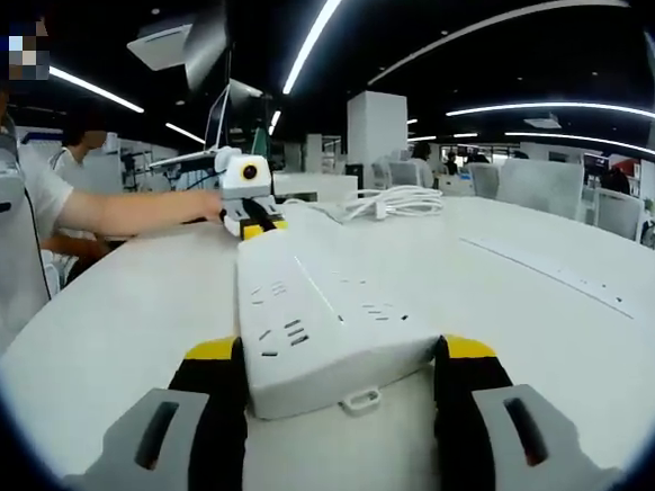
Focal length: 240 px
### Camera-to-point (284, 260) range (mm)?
189

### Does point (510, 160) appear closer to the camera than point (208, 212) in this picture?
no

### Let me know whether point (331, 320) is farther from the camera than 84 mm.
yes

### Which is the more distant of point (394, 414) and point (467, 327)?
point (467, 327)

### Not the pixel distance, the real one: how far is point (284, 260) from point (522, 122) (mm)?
6123

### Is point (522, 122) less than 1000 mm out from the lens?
no

